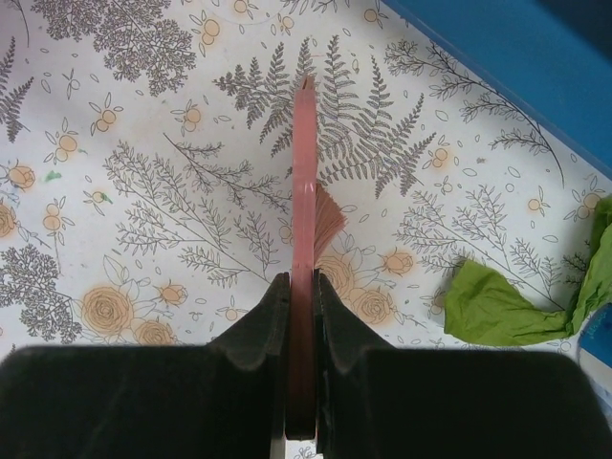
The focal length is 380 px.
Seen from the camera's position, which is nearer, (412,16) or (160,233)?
(412,16)

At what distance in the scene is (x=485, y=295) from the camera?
0.883 feet

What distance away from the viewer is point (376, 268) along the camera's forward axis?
0.282m

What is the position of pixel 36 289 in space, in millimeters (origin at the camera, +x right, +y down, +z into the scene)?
(-209, 43, 289)

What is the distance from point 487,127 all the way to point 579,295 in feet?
0.483

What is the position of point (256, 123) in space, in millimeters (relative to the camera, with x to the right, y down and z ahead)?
(-35, -78, 265)

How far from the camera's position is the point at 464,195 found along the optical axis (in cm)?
27.1

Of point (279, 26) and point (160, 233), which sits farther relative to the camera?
point (160, 233)

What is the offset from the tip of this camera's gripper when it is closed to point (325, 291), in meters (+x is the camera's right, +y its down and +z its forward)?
(0.007, -0.001, -0.029)

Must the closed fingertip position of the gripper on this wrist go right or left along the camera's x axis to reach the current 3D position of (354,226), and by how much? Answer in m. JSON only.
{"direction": "right", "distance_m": 0.037}

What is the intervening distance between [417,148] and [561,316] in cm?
15.9

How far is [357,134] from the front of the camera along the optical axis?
10.45 inches

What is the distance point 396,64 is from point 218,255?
0.186m

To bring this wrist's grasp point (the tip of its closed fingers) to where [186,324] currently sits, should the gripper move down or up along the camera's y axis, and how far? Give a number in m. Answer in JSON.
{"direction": "down", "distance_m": 0.052}

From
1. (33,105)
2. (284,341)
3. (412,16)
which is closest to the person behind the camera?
(284,341)

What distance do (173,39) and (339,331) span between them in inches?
9.87

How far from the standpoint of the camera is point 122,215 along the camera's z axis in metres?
0.278

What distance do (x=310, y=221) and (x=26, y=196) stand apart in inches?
9.73

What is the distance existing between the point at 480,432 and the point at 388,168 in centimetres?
25.2

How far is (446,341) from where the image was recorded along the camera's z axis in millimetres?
291

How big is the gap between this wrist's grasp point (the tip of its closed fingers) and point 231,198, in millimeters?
143

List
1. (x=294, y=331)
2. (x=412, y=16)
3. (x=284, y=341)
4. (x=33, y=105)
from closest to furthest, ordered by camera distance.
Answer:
1. (x=284, y=341)
2. (x=294, y=331)
3. (x=412, y=16)
4. (x=33, y=105)

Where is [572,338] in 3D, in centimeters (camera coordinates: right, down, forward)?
(20.7, 8.2, 28.9)

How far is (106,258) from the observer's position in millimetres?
284

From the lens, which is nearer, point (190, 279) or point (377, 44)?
point (377, 44)

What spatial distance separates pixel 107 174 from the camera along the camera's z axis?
273 millimetres

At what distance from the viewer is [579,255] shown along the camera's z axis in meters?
0.278
